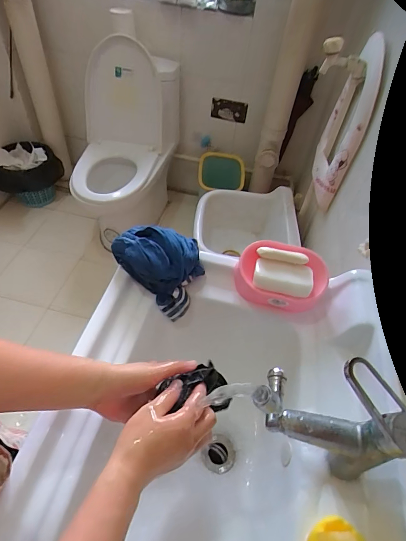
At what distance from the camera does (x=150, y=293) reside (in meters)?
0.61

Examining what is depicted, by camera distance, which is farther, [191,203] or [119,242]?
[191,203]

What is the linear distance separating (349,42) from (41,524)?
167.6cm

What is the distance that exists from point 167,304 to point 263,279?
0.18 m

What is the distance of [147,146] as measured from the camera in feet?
5.20

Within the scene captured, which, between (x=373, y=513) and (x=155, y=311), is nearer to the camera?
(x=373, y=513)

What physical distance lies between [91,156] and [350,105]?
1157 mm

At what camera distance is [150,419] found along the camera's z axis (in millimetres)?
356

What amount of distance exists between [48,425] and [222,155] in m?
1.58

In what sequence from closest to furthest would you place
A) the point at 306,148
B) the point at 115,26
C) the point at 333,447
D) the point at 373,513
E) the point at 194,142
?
1. the point at 333,447
2. the point at 373,513
3. the point at 115,26
4. the point at 306,148
5. the point at 194,142

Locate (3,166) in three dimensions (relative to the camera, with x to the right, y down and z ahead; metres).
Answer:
(-1.040, -0.539, 1.698)

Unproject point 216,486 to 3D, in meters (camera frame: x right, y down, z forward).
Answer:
(0.023, 0.355, 0.537)

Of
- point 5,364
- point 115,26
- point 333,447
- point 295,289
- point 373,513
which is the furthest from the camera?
point 115,26

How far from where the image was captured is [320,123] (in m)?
1.59

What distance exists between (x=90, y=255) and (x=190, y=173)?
0.74 m

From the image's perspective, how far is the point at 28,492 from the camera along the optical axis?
1.276 feet

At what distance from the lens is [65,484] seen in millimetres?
418

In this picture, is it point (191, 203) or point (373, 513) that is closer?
point (373, 513)

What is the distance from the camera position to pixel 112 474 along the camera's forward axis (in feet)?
1.04

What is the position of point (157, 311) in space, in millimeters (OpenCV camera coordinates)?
(-84, 76, 607)

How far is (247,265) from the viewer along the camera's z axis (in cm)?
60.3

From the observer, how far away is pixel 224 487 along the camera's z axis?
53.6 centimetres

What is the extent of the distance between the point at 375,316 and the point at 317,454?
0.23 metres
